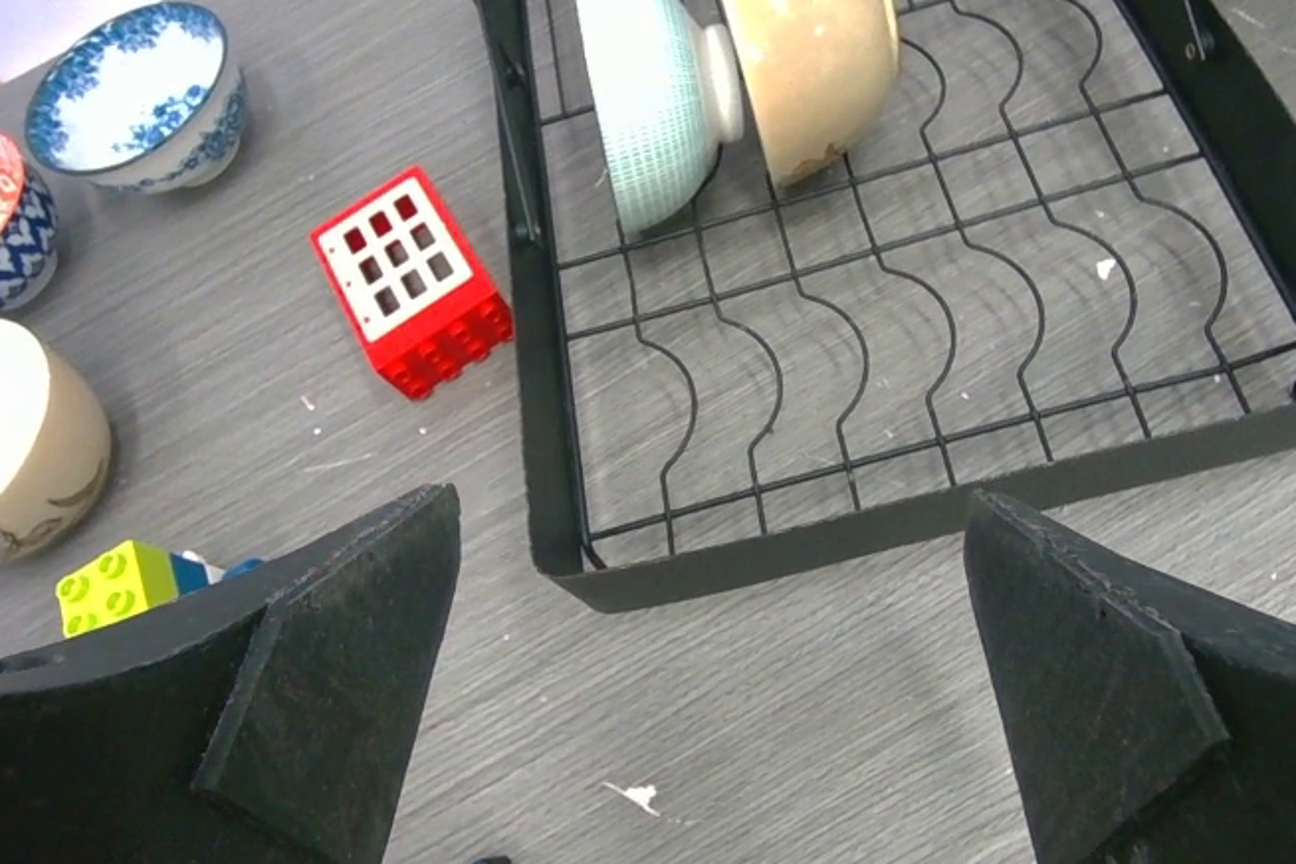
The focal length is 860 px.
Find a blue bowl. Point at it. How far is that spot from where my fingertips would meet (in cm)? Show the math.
Where the fingertips would meet: pixel (708, 514), depth ≈ 14.9 cm
Blue bowl: pixel (137, 108), depth ≈ 49.3 cm
Forward = object depth - fingertip depth = 49.3 - 14.9 = 34.4 cm
Right of the fingertips ≈ -33.8 cm
Down from the fingertips ≈ -19.5 cm
Total distance = √(forward² + right² + down²) = √(34.4² + (-33.8)² + (-19.5)²) = 52.0 cm
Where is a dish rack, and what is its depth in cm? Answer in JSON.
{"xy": [1065, 308], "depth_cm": 35.2}
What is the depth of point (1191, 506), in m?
0.31
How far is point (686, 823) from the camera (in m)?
0.30
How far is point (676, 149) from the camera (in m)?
0.33
